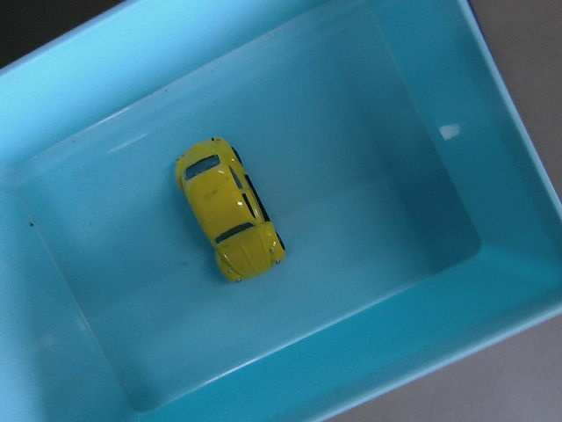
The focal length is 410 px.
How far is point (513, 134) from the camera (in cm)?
20.9
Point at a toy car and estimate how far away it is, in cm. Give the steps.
Location: (230, 207)
Opposite edges: (195, 144), (260, 274)
Apparent span = sqrt((260 - 195)**2 + (274 - 144)**2) = 145 px
Real span ~ 10.5 cm
Distance from the camera = focal length * real span / apparent span = 410 * 10.5 / 145 = 29.7 cm
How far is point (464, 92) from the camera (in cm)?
23.6
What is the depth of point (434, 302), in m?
0.272
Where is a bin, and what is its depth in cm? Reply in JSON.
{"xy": [527, 220], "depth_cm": 23.4}
